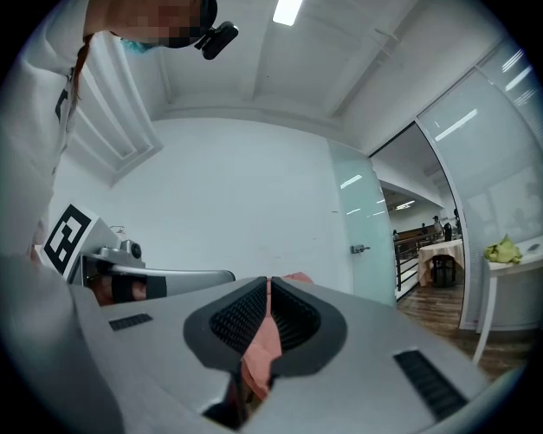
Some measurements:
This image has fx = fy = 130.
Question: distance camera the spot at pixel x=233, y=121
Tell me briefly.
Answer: 4.1 feet from the camera.

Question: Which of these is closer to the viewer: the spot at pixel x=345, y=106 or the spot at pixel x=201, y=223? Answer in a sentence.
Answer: The nearer one is the spot at pixel x=201, y=223.

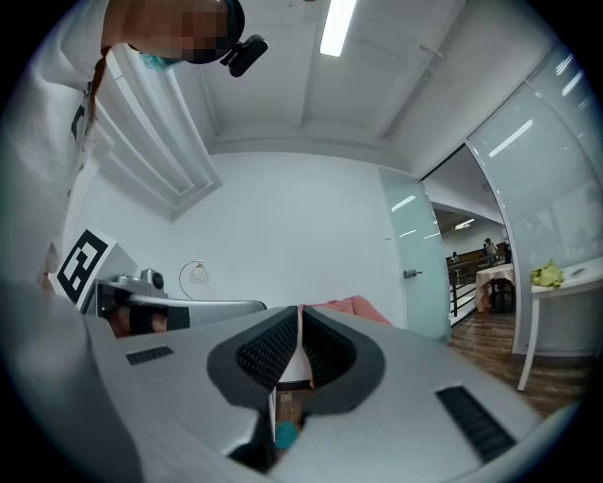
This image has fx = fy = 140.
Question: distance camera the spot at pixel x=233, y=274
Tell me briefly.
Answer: 3.7 feet from the camera.

